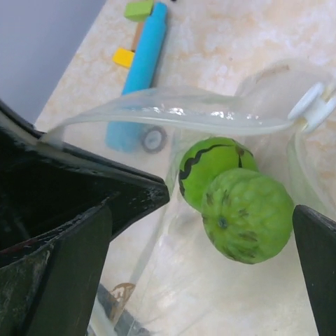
Q: Work out how far the gripper fingertips are from the blue cylinder near (140, 63). Tell me briefly.
A: Distance is 33.4 cm.
Q: How big is the sideways gap from the hand to the bumpy green fruit near (249, 216), and which way? Tell me briefly.
A: Maybe 3.3 cm to the right.
Q: In gripper-forward terms, how far away is the bumpy green fruit near (249, 216) from the tips? Tell me briefly.
A: 3.7 cm forward.
Q: How far do the arm's fingertips sit from the dark-striped green melon near (210, 163)? Tell me briefly.
A: Roughly 12.8 cm.
